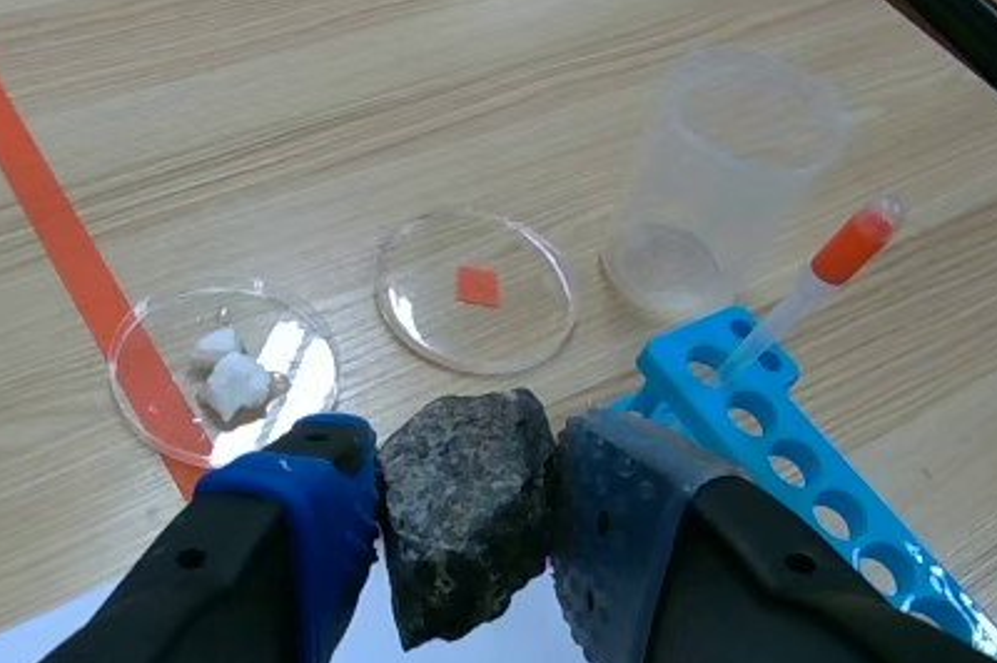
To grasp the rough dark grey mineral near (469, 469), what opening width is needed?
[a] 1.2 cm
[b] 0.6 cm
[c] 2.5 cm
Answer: [c] 2.5 cm
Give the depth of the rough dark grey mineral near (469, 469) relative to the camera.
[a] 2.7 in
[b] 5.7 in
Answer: [b] 5.7 in
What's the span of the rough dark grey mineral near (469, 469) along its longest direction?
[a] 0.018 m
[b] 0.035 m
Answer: [b] 0.035 m
